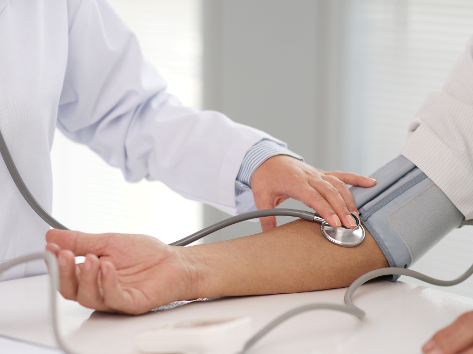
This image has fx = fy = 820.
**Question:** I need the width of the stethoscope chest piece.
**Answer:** around 4 cm

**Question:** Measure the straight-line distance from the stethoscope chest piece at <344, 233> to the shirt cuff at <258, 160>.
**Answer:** around 15 cm

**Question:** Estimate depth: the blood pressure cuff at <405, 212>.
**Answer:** around 83 cm

